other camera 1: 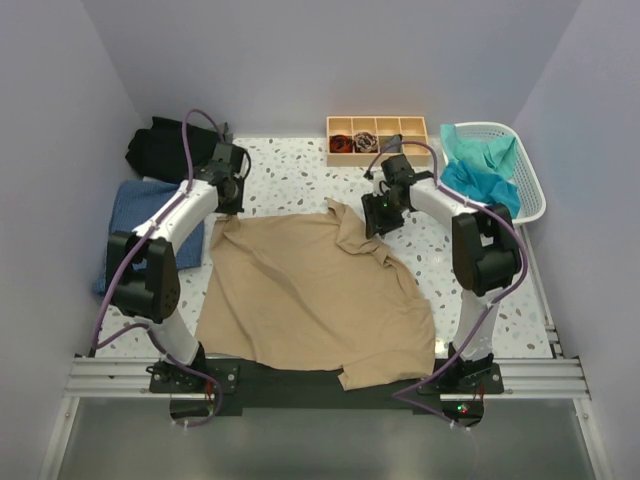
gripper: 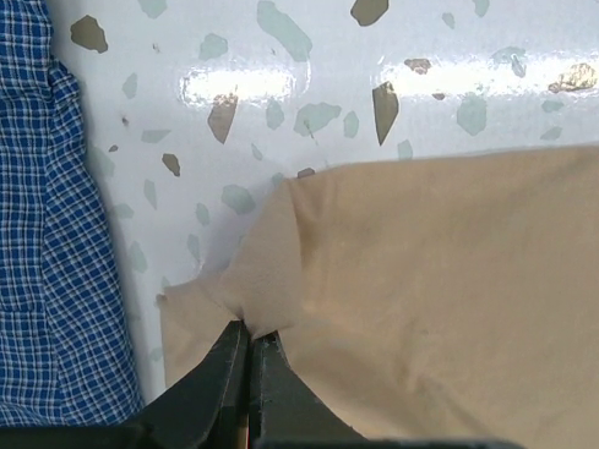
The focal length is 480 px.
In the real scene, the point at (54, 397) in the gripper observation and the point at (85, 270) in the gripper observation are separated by 6.9 cm, point to point.
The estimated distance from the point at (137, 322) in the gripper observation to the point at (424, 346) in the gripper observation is 15.3 cm.
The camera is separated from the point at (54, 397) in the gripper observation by 23.5 cm.
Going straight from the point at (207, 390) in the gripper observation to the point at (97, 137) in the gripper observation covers 18.6 cm.
